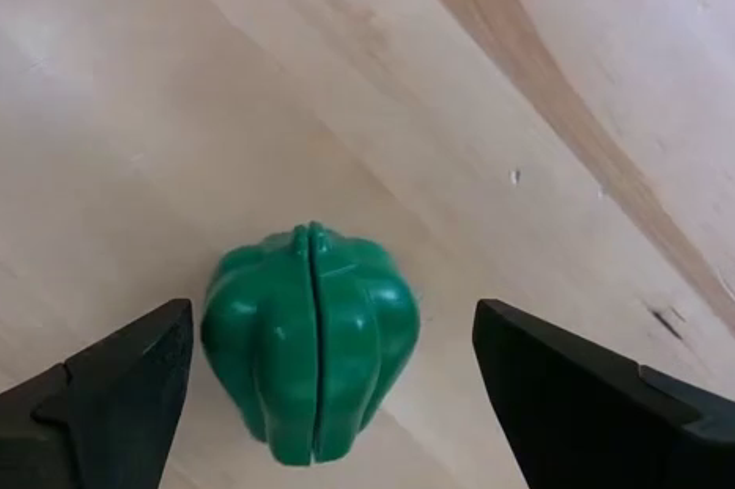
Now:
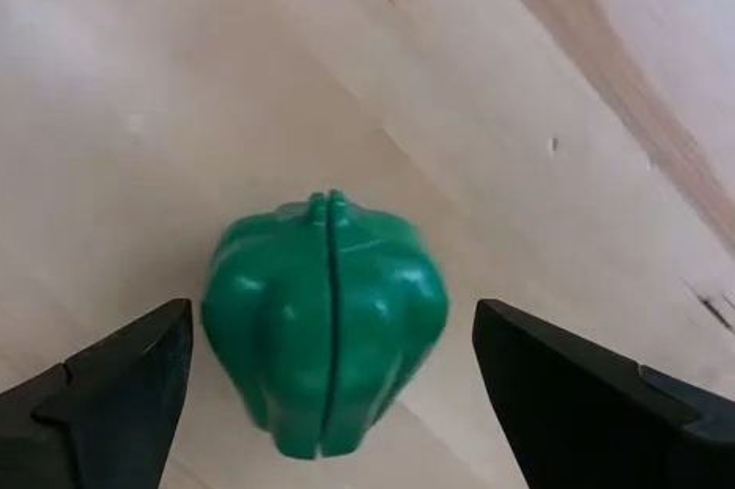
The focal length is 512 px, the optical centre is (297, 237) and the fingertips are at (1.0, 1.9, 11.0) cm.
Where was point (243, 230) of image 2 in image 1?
[235, 261]
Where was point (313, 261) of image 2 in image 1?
[299, 286]
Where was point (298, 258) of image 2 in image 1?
[285, 284]
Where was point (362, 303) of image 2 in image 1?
[343, 320]
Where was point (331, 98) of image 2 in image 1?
[313, 138]
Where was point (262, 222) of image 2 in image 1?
[251, 254]
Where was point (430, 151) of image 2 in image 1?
[405, 183]
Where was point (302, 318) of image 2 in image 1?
[291, 336]
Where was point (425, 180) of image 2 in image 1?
[401, 208]
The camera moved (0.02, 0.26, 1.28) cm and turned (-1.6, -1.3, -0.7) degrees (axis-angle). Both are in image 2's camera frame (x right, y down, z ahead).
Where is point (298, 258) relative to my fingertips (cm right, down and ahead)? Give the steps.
In image 1: (285, 284)
Lens distortion: small, but the shift is too small to rely on once the turn is undone
Depth by eye ~ 9.5 cm
Right of the camera = (x - centre x) * depth / focal length = (298 - 297) * 9.5 / 512 = 0.0 cm
Down from the camera = (y - centre y) * depth / focal length = (258 - 237) * 9.5 / 512 = 0.4 cm
Offset = (right, down, depth) - fingertips = (0.0, 0.4, 9.5) - (1.0, 1.9, 11.0) = (-1.0, -1.5, -1.5) cm
If I closed now, would that point be between the fingertips? no
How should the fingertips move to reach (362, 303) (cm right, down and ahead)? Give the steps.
In image 1: (343, 320)
Lens distortion: small
Without the rotation = (343, 320) rotated by (1.6, 1.3, 0.7) degrees = (354, 306)
Shift in x = 354 - 362 = -8 px, too small to triangulate
Depth by eye ~ 9.1 cm
Right of the camera = (x - centre x) * depth / focal length = (362 - 297) * 9.1 / 512 = 1.2 cm
Down from the camera = (y - centre y) * depth / focal length = (303 - 237) * 9.1 / 512 = 1.2 cm
Offset = (right, down, depth) - fingertips = (1.2, 1.2, 9.1) - (1.0, 1.9, 11.0) = (0.2, -0.7, -1.9) cm
If I closed now, would that point be between the fingertips? maybe
